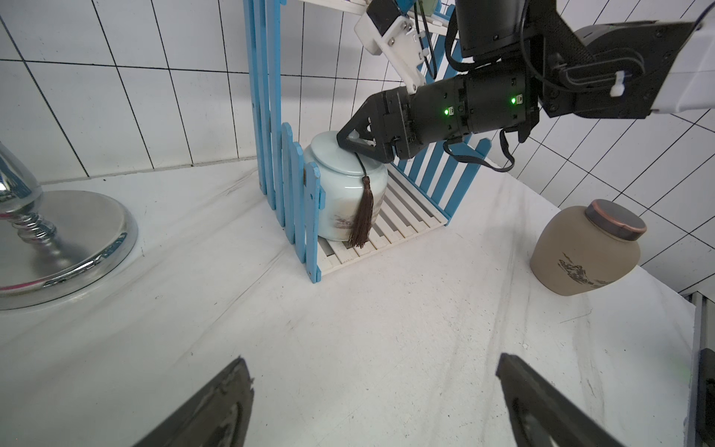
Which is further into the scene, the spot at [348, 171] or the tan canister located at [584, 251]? the tan canister located at [584, 251]
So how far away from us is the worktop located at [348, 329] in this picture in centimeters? ~30.5cm
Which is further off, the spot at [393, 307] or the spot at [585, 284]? the spot at [585, 284]
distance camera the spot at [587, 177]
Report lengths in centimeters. ~66.2cm
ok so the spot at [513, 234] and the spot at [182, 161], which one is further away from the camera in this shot the spot at [513, 234]
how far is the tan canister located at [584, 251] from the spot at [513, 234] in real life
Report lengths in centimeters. ~16.1cm
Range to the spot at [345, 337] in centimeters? ~29.7cm
